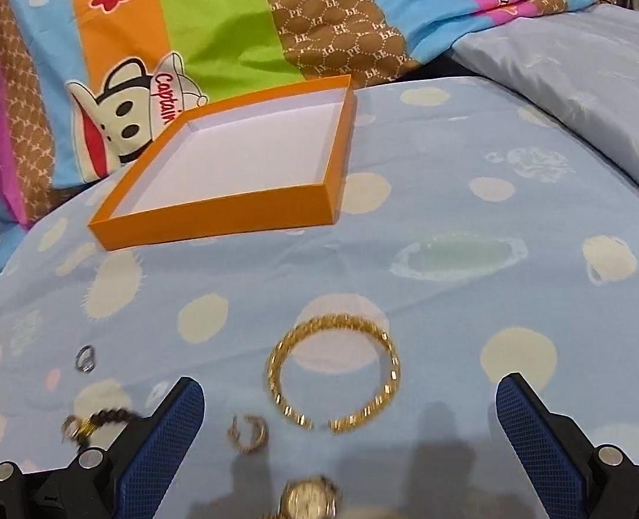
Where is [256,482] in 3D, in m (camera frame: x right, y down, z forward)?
(-0.029, 0.093, 0.131)

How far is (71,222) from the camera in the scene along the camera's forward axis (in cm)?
35.4

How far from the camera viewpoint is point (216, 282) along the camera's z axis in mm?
219

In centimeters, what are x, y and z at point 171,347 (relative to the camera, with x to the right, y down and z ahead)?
(-8.6, 4.9, 19.3)

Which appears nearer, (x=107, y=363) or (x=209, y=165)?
(x=107, y=363)

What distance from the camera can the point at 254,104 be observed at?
0.372 metres

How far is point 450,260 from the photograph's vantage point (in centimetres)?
18.5

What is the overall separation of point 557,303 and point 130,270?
28.0 cm

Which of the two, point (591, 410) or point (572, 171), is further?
point (572, 171)

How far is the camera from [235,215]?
23.0 centimetres

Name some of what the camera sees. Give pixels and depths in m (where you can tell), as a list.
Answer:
- orange box (231,167): 0.317 m
- gold chain bracelet (334,378)
- small gold ring (248,431)

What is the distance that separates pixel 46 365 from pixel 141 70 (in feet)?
1.345

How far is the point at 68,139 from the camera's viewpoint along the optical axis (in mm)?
438

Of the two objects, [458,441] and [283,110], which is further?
[283,110]

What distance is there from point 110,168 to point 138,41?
0.190 meters

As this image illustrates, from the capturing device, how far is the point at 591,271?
0.506 ft

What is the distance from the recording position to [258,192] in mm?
216

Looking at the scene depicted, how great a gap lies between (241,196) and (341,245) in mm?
69
